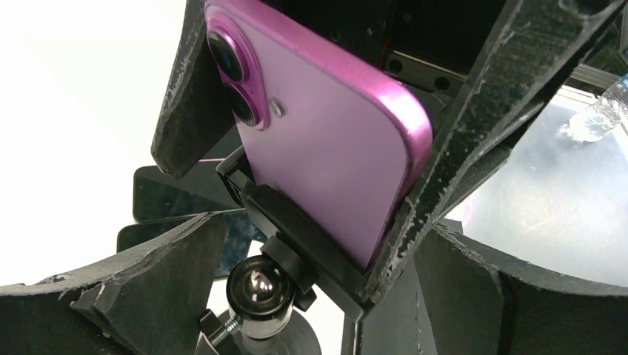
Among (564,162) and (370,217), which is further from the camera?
(564,162)

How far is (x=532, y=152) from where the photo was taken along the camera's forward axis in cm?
54.1

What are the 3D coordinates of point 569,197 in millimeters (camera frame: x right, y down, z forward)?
(394, 27, 499)

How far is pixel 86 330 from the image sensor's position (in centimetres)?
6.3

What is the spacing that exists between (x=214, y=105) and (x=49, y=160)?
0.353 metres

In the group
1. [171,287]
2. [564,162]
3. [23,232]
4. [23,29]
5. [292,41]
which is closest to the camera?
[292,41]

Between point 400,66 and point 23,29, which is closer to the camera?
point 400,66

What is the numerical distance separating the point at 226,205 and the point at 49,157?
0.670ft

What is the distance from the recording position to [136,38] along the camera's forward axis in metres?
0.487

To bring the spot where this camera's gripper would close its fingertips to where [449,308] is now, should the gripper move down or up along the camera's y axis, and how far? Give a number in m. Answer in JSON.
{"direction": "down", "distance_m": 0.023}

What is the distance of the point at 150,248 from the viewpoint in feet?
0.317

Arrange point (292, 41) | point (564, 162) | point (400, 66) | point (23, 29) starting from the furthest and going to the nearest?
point (564, 162), point (23, 29), point (400, 66), point (292, 41)

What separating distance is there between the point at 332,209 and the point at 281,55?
0.164 feet

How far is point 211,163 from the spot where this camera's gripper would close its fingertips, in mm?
271

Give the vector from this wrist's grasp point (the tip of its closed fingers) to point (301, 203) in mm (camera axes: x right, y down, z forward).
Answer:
(-5, -10, -31)

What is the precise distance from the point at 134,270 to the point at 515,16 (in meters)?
0.103

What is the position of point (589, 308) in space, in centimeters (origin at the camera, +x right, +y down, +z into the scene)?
(4.3, 2.0, 5.0)

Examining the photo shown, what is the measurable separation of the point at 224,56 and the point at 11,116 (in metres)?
0.439

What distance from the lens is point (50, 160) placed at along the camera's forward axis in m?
0.352

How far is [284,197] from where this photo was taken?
127 mm

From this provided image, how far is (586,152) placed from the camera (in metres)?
0.573

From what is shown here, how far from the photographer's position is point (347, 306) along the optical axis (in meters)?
0.117

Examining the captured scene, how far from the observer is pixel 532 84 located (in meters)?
0.062

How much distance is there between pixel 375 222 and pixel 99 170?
376 mm

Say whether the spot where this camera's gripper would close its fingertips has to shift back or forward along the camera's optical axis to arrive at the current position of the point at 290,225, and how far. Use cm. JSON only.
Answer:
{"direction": "back", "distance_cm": 2.9}

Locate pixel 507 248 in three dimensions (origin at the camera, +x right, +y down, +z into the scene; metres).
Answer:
(0.250, 0.090, 0.421)

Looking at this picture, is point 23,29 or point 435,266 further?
point 23,29
